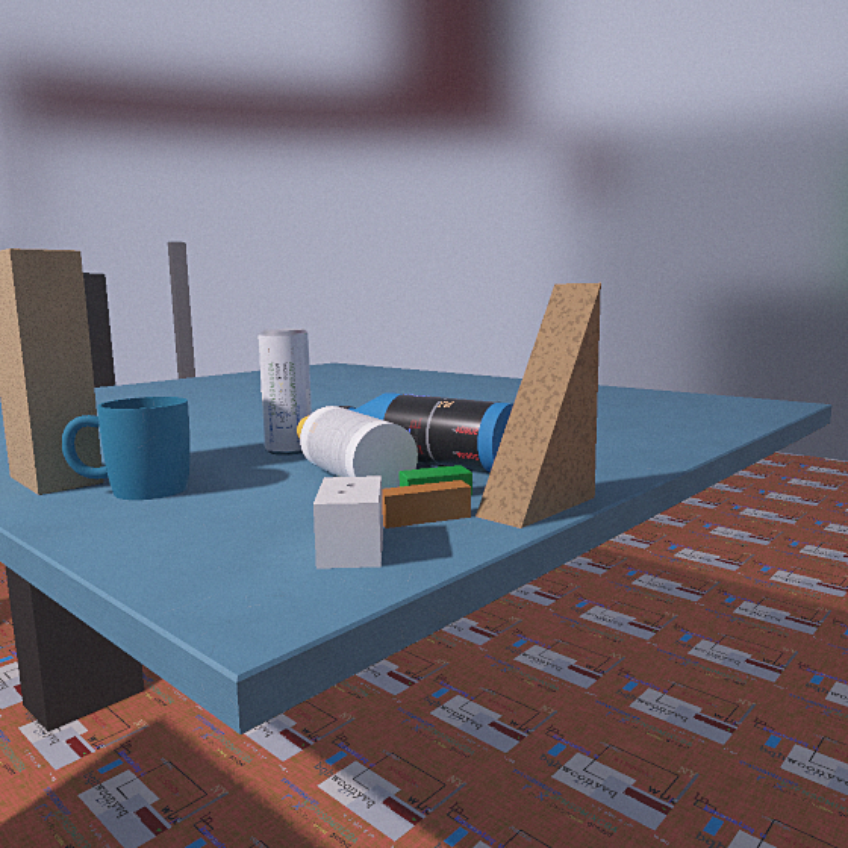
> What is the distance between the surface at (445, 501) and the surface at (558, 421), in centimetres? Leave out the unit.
10.5
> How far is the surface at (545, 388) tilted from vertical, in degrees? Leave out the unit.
31
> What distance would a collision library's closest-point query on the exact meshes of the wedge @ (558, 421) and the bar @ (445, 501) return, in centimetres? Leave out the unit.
0.4
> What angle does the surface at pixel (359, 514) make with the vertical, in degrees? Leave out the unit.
0
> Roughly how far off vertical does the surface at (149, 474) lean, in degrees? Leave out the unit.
7
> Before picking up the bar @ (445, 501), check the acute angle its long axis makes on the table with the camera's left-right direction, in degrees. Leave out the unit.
20
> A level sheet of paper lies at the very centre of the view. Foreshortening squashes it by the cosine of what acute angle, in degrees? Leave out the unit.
80
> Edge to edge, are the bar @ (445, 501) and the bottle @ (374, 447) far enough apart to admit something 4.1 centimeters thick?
yep
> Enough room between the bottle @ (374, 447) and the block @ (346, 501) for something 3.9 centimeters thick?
yep
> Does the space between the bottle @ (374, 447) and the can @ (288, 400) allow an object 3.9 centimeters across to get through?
nope
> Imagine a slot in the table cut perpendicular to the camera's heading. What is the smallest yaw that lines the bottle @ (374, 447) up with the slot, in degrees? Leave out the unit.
59
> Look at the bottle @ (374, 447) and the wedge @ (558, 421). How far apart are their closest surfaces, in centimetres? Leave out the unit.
8.7
